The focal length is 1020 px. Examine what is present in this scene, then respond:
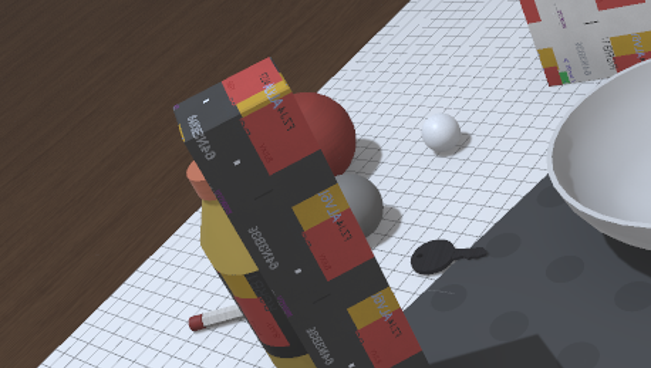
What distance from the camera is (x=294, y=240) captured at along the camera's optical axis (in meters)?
0.435

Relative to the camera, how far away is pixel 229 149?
0.408 metres

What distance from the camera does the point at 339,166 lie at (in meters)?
0.686

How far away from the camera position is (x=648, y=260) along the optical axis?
1.724ft

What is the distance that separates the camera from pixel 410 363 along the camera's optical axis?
482 millimetres

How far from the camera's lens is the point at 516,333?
52.4 centimetres

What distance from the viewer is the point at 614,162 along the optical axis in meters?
0.575

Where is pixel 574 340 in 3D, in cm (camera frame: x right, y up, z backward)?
(12.3, -7.7, -50.4)

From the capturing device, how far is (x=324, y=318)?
0.457m

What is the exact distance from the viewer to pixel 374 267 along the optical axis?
45.2cm

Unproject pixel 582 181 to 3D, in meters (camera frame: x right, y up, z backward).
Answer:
(0.141, 0.002, -0.557)

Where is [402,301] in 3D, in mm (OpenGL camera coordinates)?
(44, -67, -582)
